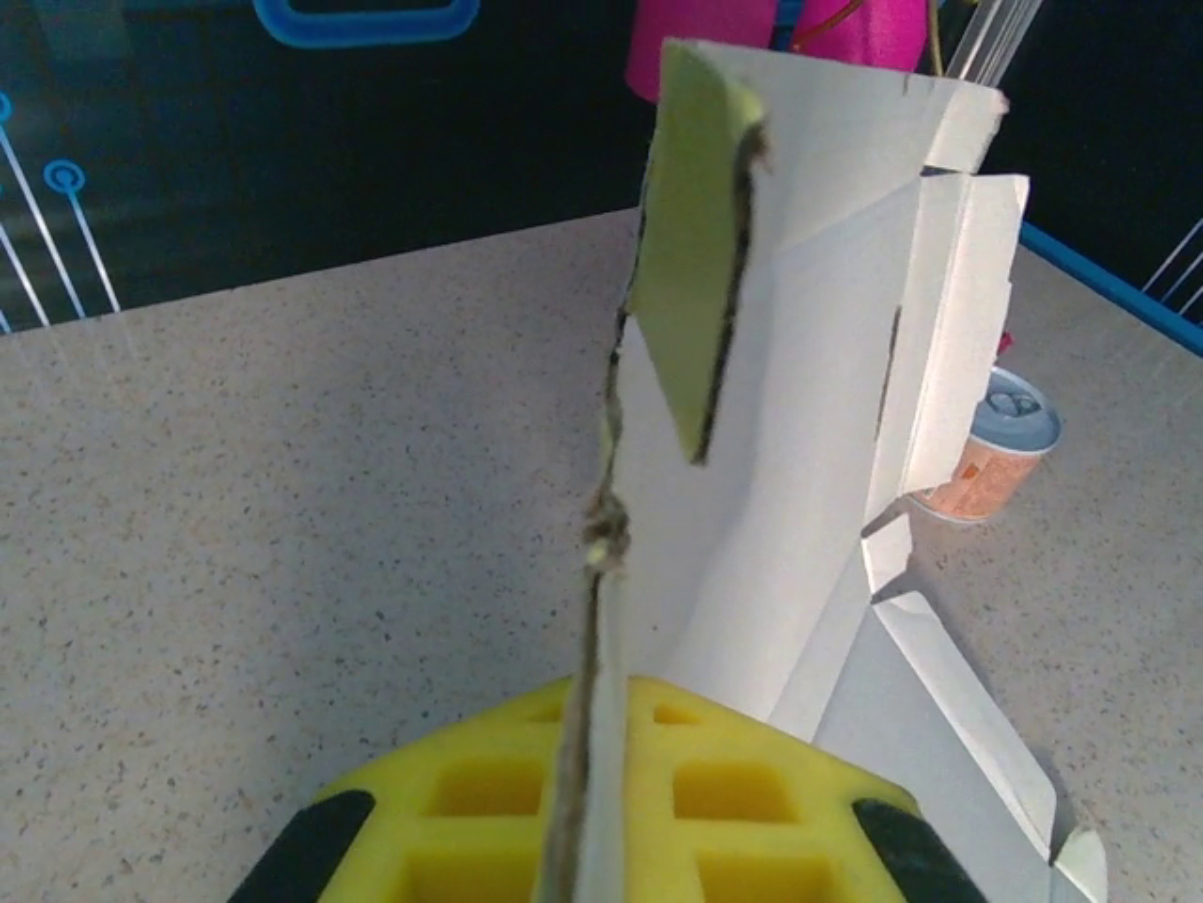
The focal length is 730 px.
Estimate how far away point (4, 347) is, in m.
0.409
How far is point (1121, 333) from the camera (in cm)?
61.0
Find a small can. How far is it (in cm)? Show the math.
Location: (1017, 424)
Endpoints: (952, 519), (1036, 387)
Apparent span = √((1036 − 952)² + (519 − 387)²) = 156 px
Actual span ≈ 9.2 cm
Depth = focal length × actual span / apparent span = 730 × 9.2 / 156 = 43.1 cm
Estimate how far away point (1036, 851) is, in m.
0.296
